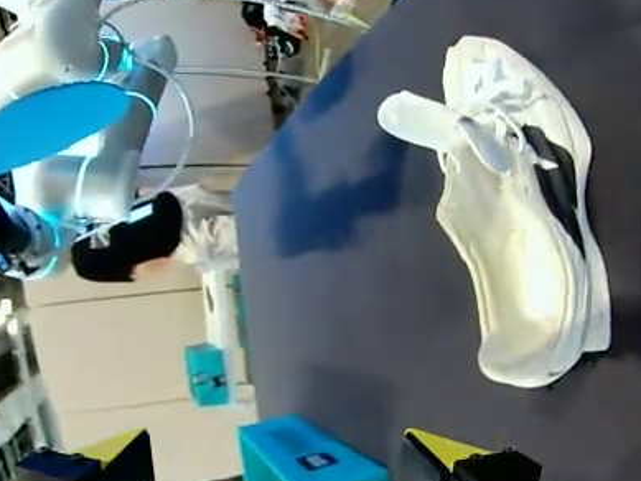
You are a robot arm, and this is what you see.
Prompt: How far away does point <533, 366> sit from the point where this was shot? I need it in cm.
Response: ~17.0cm

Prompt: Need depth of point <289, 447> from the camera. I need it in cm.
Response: ~54.3cm

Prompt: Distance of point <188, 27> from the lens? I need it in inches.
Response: ~87.0in

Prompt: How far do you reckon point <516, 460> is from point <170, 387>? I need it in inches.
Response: ~98.7in

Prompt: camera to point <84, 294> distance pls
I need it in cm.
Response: ~181.7cm

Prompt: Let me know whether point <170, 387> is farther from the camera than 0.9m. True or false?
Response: True

